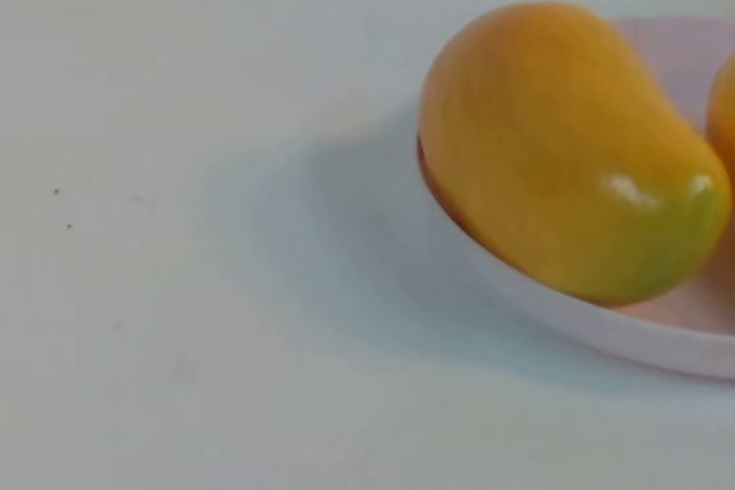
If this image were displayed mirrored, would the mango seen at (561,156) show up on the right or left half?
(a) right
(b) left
b
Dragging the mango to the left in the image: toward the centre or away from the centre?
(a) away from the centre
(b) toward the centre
b
